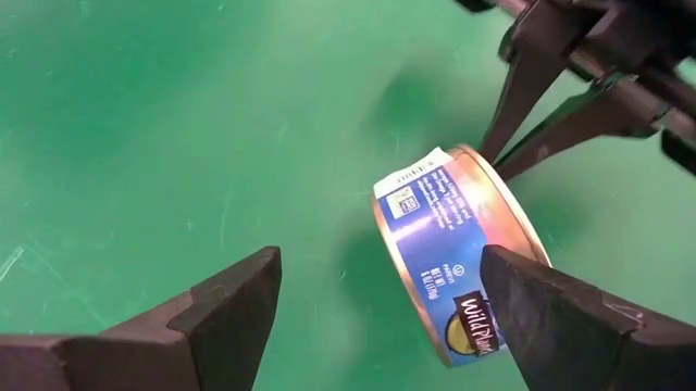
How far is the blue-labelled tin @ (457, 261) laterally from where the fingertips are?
Roughly 24 mm to the right.
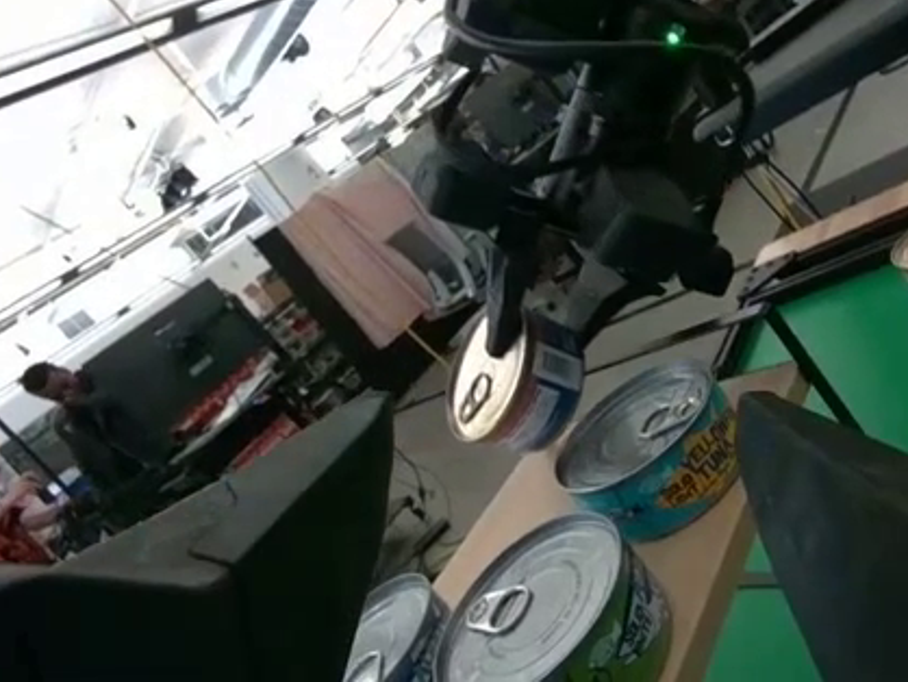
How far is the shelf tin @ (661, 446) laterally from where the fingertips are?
Roughly 53 mm to the right.
